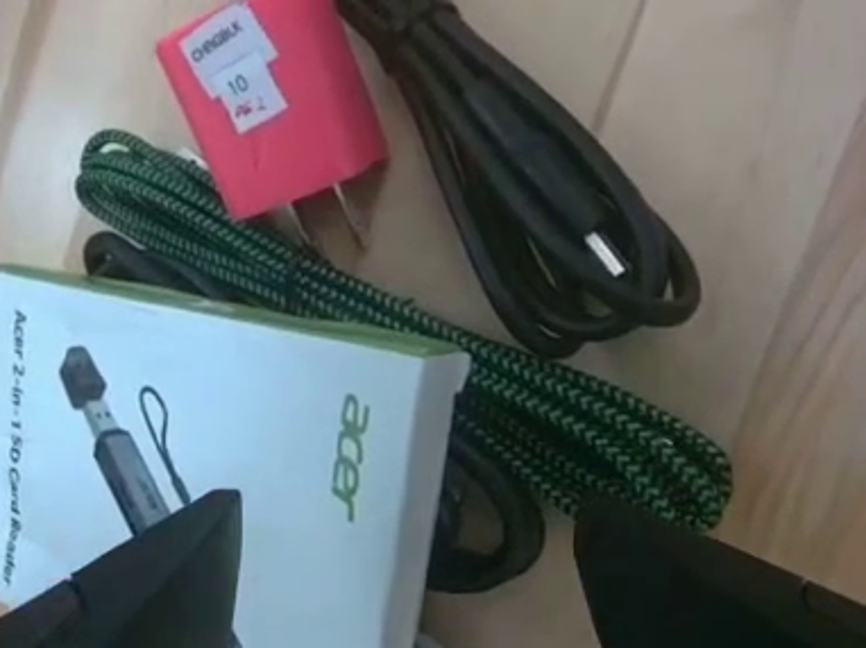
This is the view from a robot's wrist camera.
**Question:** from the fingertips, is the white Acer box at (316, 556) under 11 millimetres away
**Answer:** no

